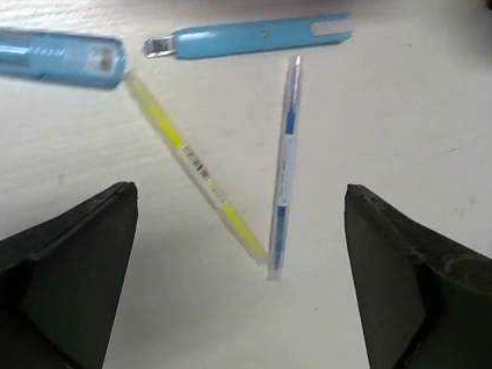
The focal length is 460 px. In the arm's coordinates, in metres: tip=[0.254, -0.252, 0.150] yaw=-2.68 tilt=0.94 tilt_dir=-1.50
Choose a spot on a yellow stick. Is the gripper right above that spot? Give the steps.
Yellow stick: at (196, 167)
Spot straight below the gripper: (141, 160)
Error right in the image ~ 0.034 m
Error up in the image ~ -0.006 m
Image right, in the arm's axes = (cos(yaw), sin(yaw)) = (cos(-2.68), sin(-2.68)) = (-0.895, -0.445)
Image up, in the arm's axes = (-sin(yaw), cos(yaw)) = (0.445, -0.895)
Move = error right * image right + error up * image up = 0.034 * (-0.895, -0.445) + (-0.006) * (0.445, -0.895) = (-0.033, -0.010) m
Target = tip + move = (0.254, -0.252) + (-0.033, -0.010) = (0.221, -0.262) m
Distance to move = sqrt((-0.033)**2 + (-0.010)**2) = 0.034 m
Lined up (within 0.02 m)? 0.034 >= 0.02, so no
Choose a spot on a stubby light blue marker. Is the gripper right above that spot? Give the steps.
Stubby light blue marker: at (34, 53)
Spot straight below the gripper: (141, 160)
Error right in the image ~ -0.057 m
Error up in the image ~ 0.058 m
Image right, in the arm's axes = (cos(yaw), sin(yaw)) = (cos(-2.68), sin(-2.68)) = (-0.895, -0.445)
Image up, in the arm's axes = (-sin(yaw), cos(yaw)) = (0.445, -0.895)
Move = error right * image right + error up * image up = -0.057 * (-0.895, -0.445) + 0.058 * (0.445, -0.895) = (0.077, -0.027) m
Target = tip + move = (0.254, -0.252) + (0.077, -0.027) = (0.331, -0.279) m
Distance to move = sqrt(0.077**2 + (-0.027)**2) = 0.082 m
Lined up (within 0.02 m)? 0.082 >= 0.02, so no
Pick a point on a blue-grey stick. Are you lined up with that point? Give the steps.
Blue-grey stick: at (286, 164)
Spot straight below the gripper: (141, 160)
Error right in the image ~ 0.096 m
Error up in the image ~ -0.005 m
Image right, in the arm's axes = (cos(yaw), sin(yaw)) = (cos(-2.68), sin(-2.68)) = (-0.895, -0.445)
Image up, in the arm's axes = (-sin(yaw), cos(yaw)) = (0.445, -0.895)
Move = error right * image right + error up * image up = 0.096 * (-0.895, -0.445) + (-0.005) * (0.445, -0.895) = (-0.088, -0.038) m
Target = tip + move = (0.254, -0.252) + (-0.088, -0.038) = (0.166, -0.290) m
Distance to move = sqrt((-0.088)**2 + (-0.038)**2) = 0.096 m
Lined up (within 0.02 m)? 0.096 >= 0.02, so no
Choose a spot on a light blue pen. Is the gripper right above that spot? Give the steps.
Light blue pen: at (258, 35)
Spot straight below the gripper: (141, 160)
Error right in the image ~ 0.071 m
Error up in the image ~ 0.078 m
Image right, in the arm's axes = (cos(yaw), sin(yaw)) = (cos(-2.68), sin(-2.68)) = (-0.895, -0.445)
Image up, in the arm's axes = (-sin(yaw), cos(yaw)) = (0.445, -0.895)
Move = error right * image right + error up * image up = 0.071 * (-0.895, -0.445) + 0.078 * (0.445, -0.895) = (-0.029, -0.101) m
Target = tip + move = (0.254, -0.252) + (-0.029, -0.101) = (0.225, -0.353) m
Distance to move = sqrt((-0.029)**2 + (-0.101)**2) = 0.105 m
Lined up (within 0.02 m)? 0.105 >= 0.02, so no
